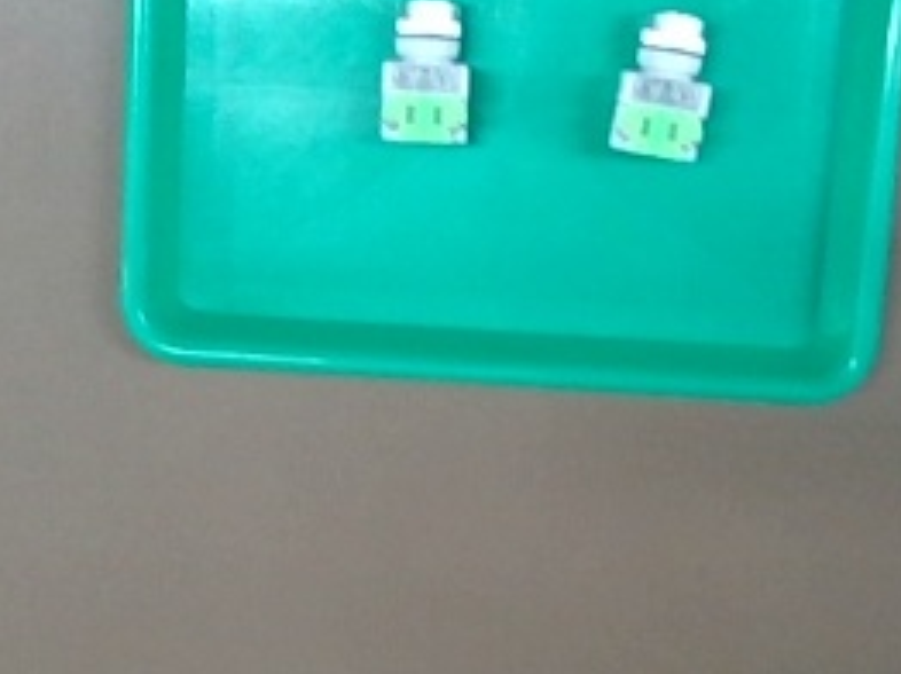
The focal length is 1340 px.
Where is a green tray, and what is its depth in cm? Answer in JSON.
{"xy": [300, 242], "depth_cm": 61.5}
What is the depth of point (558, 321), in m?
0.617
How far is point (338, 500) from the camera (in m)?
0.632
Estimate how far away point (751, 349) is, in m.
0.613
